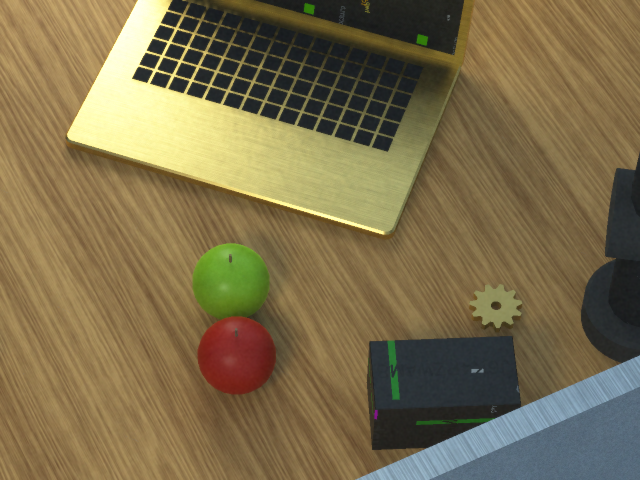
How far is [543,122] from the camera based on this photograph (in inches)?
87.20

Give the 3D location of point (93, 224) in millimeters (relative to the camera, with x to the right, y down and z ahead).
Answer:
(-212, -15, 2135)

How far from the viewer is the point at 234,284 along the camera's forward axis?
2026 mm

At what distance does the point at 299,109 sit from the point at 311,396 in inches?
12.50

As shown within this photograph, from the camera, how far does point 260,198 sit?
2143 mm

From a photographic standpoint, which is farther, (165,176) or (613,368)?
(165,176)

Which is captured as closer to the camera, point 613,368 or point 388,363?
point 613,368

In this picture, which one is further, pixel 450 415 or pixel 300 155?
pixel 300 155

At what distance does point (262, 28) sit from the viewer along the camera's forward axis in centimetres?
226.2

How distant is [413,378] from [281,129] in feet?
1.12

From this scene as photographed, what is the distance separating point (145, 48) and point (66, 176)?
0.543ft

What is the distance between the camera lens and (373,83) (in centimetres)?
222.4

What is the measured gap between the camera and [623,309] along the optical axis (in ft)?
6.65

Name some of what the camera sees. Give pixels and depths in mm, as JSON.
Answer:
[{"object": "laptop", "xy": [281, 100], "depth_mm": 2209}, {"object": "gear", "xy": [492, 315], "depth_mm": 2073}]

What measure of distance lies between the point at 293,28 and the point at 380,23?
89 mm

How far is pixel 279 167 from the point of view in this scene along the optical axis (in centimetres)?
216.2

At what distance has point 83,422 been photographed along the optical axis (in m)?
2.01

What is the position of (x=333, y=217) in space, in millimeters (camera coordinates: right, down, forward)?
(13, -21, 2130)
